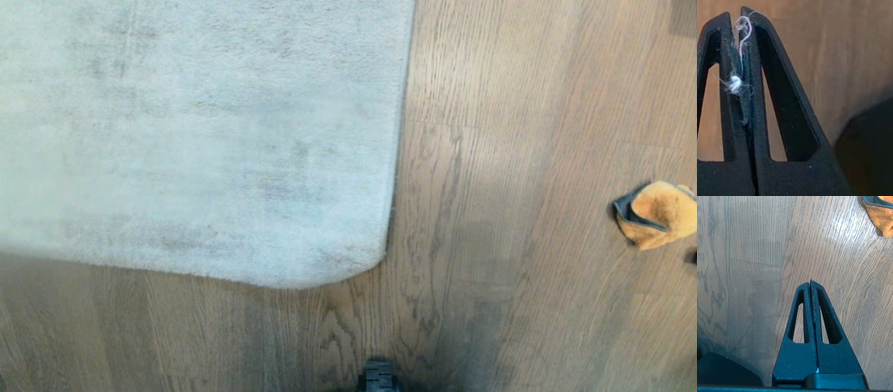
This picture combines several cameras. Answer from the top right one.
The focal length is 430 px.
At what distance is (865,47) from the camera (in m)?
0.523

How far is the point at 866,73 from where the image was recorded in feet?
1.820

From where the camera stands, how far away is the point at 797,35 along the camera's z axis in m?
0.495

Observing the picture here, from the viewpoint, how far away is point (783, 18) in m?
0.476

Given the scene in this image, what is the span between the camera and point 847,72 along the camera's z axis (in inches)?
21.64

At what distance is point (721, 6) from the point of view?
1.483 feet
